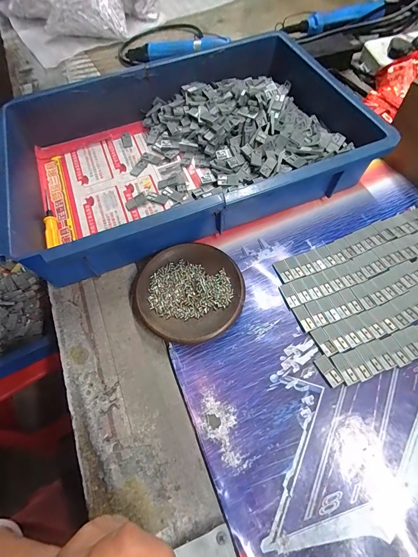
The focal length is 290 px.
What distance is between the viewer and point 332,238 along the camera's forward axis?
0.348m

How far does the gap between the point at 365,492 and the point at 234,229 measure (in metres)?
0.276

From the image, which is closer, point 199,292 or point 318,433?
point 318,433

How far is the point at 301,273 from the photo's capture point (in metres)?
0.324

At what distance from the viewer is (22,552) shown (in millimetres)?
237

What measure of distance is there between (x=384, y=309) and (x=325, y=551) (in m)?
0.210

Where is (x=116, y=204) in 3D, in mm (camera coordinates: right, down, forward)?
(-123, -99, 380)

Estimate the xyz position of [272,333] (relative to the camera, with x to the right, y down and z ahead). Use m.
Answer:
(0.065, 0.056, 0.298)

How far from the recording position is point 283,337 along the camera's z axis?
0.295 metres

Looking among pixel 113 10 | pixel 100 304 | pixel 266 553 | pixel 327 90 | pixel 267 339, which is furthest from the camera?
pixel 113 10

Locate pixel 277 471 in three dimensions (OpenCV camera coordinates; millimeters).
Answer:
(56, 159, 244)

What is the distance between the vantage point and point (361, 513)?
231 mm

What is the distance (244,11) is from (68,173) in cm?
55.9

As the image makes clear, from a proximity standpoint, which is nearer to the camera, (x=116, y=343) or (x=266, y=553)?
(x=266, y=553)

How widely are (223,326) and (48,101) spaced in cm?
39.1

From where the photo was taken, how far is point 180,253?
0.331 meters

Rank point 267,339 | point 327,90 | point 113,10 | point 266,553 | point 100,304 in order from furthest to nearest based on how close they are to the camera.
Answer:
point 113,10 → point 327,90 → point 100,304 → point 267,339 → point 266,553

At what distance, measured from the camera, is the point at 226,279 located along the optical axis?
318 millimetres

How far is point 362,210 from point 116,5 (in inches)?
25.79

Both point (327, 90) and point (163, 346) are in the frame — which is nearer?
point (163, 346)

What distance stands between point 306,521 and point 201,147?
42.3cm

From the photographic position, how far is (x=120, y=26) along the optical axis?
577mm

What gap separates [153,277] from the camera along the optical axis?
0.319 meters
